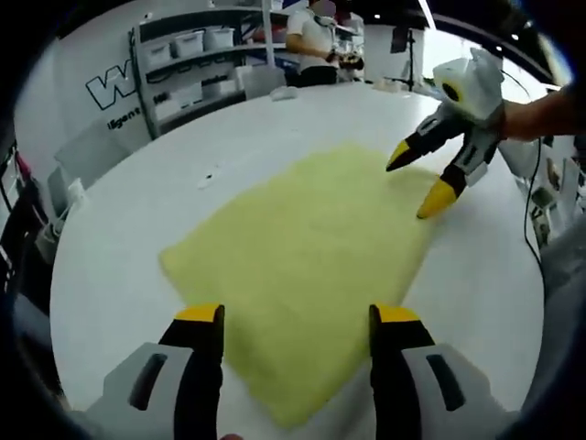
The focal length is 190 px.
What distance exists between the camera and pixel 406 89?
4.605 ft

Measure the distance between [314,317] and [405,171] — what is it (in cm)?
25.9

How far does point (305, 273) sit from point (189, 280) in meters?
0.115

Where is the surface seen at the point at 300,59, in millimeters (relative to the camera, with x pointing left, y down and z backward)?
(-32, -1253, -1142)

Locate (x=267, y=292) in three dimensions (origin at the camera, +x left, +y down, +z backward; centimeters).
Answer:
(2.4, 6.1, -15.4)

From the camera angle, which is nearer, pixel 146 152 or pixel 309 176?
pixel 309 176

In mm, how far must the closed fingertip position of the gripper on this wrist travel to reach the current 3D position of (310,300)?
30

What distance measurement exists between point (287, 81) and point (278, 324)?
2.343 m

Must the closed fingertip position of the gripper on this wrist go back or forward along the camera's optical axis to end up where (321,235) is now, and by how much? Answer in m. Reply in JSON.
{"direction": "forward", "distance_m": 0.070}

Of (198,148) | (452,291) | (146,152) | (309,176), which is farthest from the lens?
(146,152)

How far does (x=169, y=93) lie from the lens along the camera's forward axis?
4.499ft

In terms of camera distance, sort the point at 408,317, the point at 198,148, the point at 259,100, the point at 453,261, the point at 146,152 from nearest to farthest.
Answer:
the point at 408,317 < the point at 453,261 < the point at 198,148 < the point at 146,152 < the point at 259,100

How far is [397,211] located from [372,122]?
14.86 inches

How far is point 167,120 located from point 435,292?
2035 millimetres

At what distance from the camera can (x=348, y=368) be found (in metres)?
0.105

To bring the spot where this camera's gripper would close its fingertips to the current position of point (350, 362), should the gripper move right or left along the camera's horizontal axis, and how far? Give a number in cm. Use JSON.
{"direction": "right", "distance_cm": 4.1}

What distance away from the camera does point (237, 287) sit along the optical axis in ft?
0.520

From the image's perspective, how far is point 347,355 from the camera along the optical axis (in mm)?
112

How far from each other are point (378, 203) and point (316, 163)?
123 millimetres

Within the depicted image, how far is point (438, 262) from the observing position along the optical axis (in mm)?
159

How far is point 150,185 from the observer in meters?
0.319

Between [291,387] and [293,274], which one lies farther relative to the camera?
[293,274]

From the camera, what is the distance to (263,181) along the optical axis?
0.903ft

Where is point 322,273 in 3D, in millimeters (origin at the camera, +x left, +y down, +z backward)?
(-23, 47, -163)

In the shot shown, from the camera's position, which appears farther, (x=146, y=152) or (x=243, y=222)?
(x=146, y=152)

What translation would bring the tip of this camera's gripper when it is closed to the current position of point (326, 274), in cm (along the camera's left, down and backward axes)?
(-2.8, -0.3, -3.8)

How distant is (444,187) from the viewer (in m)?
0.153
